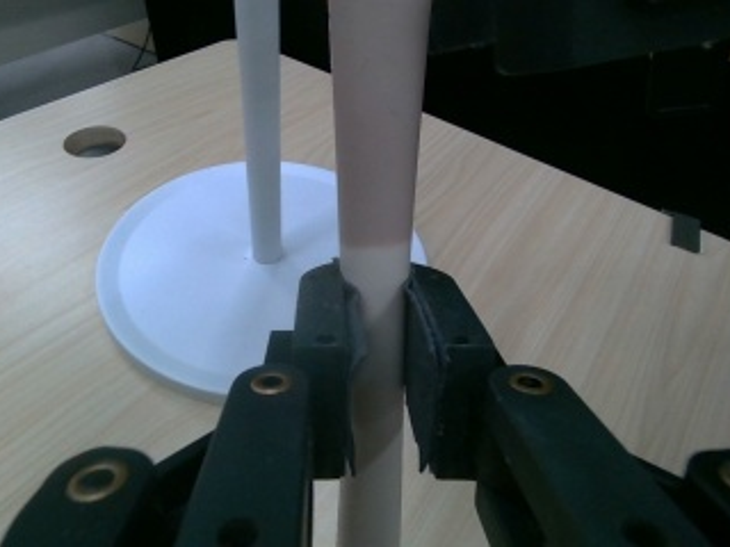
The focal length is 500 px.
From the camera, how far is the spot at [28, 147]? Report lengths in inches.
15.1

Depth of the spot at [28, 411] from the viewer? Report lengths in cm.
23.6

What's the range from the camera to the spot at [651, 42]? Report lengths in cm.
7.7

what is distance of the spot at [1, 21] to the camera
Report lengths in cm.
129.0

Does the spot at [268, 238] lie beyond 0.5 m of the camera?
nope

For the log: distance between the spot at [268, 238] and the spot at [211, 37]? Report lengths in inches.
42.3

